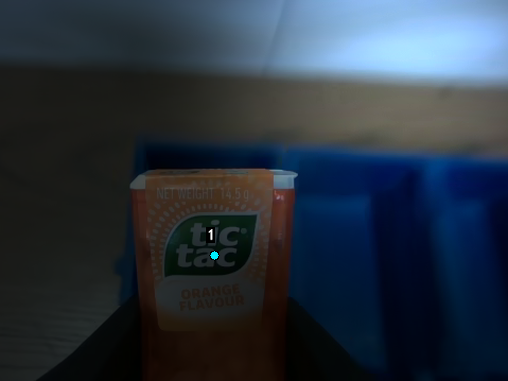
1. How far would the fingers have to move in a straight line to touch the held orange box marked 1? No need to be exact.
About 30 mm.
